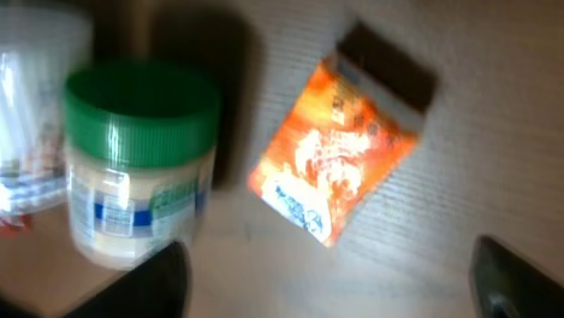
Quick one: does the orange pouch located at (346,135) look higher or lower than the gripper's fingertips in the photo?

Higher.

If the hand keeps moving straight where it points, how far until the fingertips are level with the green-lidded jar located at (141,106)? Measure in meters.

0.076

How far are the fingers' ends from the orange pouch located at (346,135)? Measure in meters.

0.069

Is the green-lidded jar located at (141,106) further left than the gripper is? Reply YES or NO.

YES.

